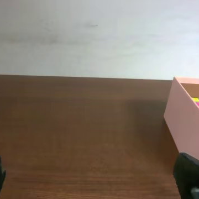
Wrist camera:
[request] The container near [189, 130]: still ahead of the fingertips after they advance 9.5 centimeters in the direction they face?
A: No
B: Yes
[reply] B
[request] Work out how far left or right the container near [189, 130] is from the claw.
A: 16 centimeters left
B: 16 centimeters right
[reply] B
